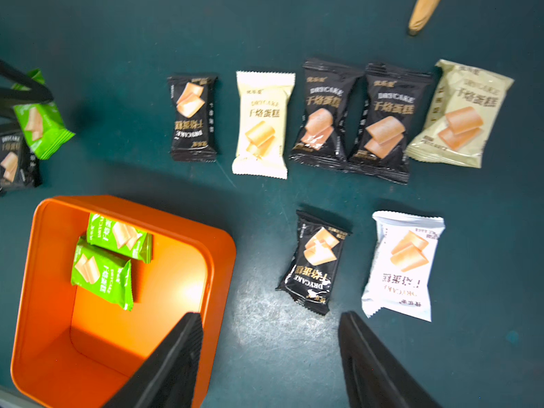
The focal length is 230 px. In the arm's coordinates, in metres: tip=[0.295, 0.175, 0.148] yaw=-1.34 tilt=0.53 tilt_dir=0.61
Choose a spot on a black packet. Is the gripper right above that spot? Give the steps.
Black packet: pixel (317, 261)
Spot straight below the gripper: (289, 257)
Gap right in the picture ≈ 0.026 m
Gap up in the picture ≈ 0.002 m
Picture right, in the arm's axes = (cos(yaw), sin(yaw)) = (cos(-1.34), sin(-1.34)) = (0.229, -0.973)
Picture up, in the arm's axes = (-sin(yaw), cos(yaw)) = (0.973, 0.229)
Move = gap right * picture right + gap up * picture up = 0.026 * (0.229, -0.973) + 0.002 * (0.973, 0.229) = (0.008, -0.025) m
Target = tip + move = (0.295, 0.175) + (0.008, -0.025) = (0.303, 0.150) m
Distance to move = sqrt(0.008^2 + (-0.025)^2) = 0.026 m
Lined up (within 0.02 m)? 0.026 >= 0.02, so no
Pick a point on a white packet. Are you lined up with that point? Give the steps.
White packet: pixel (402, 265)
Spot straight below the gripper: (289, 257)
Gap right in the picture ≈ 0.097 m
Gap up in the picture ≈ 0.002 m
Picture right, in the arm's axes = (cos(yaw), sin(yaw)) = (cos(-1.34), sin(-1.34)) = (0.229, -0.973)
Picture up, in the arm's axes = (-sin(yaw), cos(yaw)) = (0.973, 0.229)
Move = gap right * picture right + gap up * picture up = 0.097 * (0.229, -0.973) + 0.002 * (0.973, 0.229) = (0.024, -0.094) m
Target = tip + move = (0.295, 0.175) + (0.024, -0.094) = (0.319, 0.081) m
Distance to move = sqrt(0.024^2 + (-0.094)^2) = 0.097 m
Lined up (within 0.02 m)? 0.097 >= 0.02, so no
